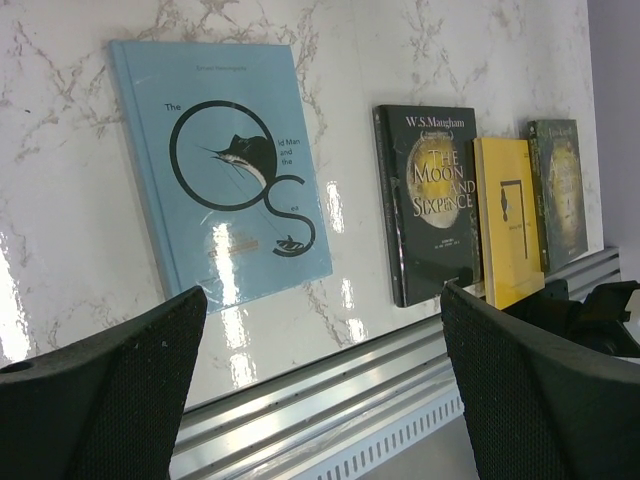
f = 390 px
Ignore everything else; how wide is the teal book @ (225, 172)?
A) 60.2 cm
B) 7.4 cm
C) 29.9 cm
D) 14.8 cm
Answer: D
What's the camera's distance to the teal book @ (225, 172)?
A) 66.0 cm
B) 32.2 cm
Answer: B
